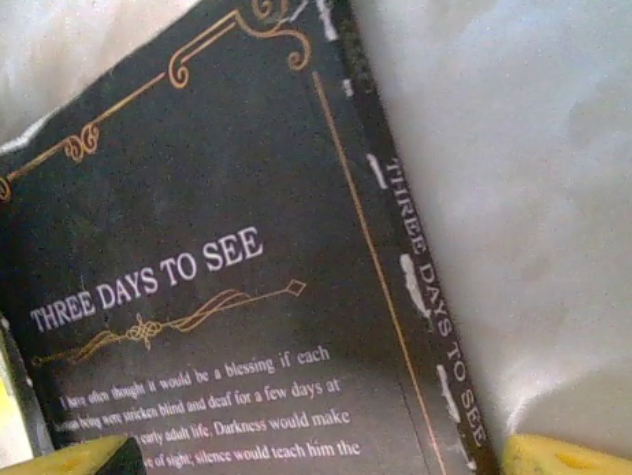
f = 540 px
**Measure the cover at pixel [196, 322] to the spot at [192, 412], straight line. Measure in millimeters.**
23 mm

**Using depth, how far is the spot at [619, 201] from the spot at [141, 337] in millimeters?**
103 mm

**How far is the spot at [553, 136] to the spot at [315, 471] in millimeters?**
76 mm

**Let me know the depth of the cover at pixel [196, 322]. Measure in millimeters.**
117 mm

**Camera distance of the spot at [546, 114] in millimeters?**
81 mm

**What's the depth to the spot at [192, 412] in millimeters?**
123 mm

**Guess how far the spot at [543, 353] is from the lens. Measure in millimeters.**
87 mm

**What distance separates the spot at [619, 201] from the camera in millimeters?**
77 mm

